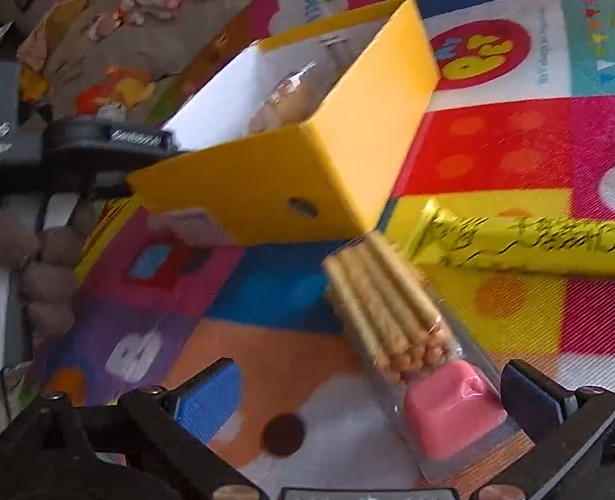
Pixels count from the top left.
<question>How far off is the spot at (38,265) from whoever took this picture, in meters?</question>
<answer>approx. 0.239 meters</answer>
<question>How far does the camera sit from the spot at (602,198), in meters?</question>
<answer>approx. 0.188 meters</answer>
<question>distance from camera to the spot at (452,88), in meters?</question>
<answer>approx. 0.330 meters</answer>
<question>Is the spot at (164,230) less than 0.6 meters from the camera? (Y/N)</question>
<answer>Y</answer>
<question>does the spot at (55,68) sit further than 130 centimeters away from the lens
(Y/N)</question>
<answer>Y</answer>
